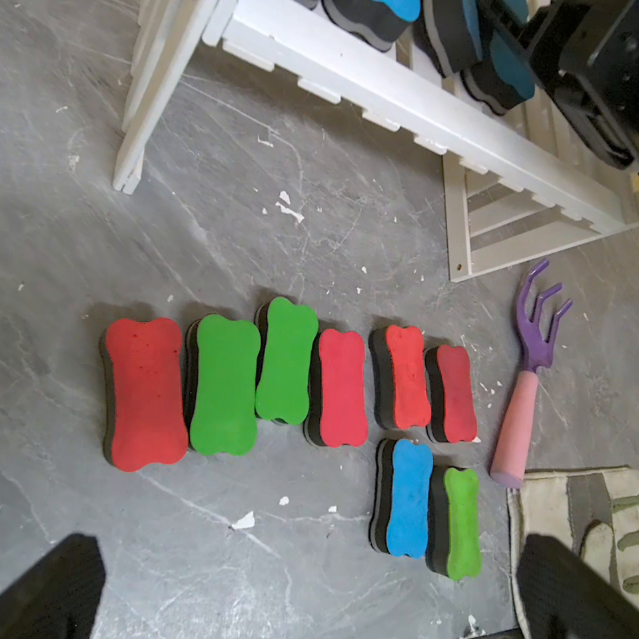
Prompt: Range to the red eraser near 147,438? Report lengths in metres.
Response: 0.224 metres

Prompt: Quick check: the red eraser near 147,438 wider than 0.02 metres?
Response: yes

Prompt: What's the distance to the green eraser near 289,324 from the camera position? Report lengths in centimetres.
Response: 28.4 centimetres

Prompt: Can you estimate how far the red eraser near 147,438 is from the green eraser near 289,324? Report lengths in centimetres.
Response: 10.6 centimetres

